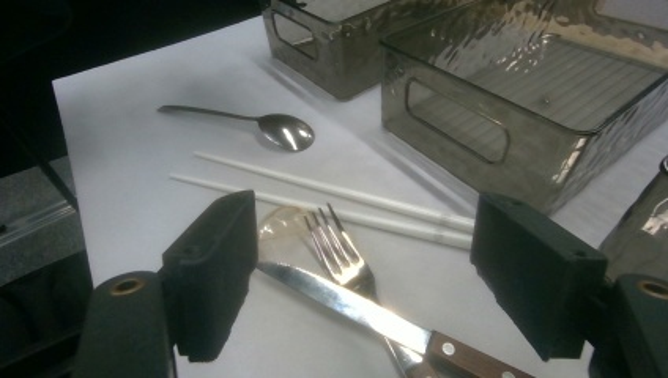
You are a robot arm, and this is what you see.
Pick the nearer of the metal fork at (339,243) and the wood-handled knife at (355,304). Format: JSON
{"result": "wood-handled knife"}
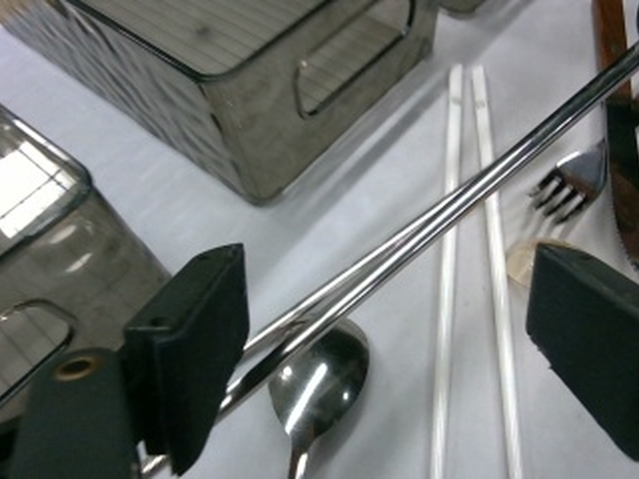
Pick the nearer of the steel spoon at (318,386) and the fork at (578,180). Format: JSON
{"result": "steel spoon"}
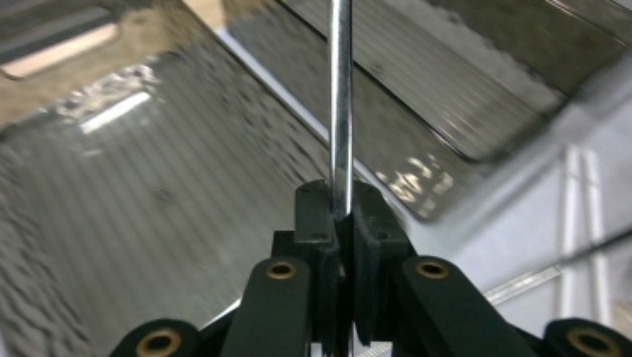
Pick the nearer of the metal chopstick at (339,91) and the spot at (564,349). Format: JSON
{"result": "spot at (564,349)"}
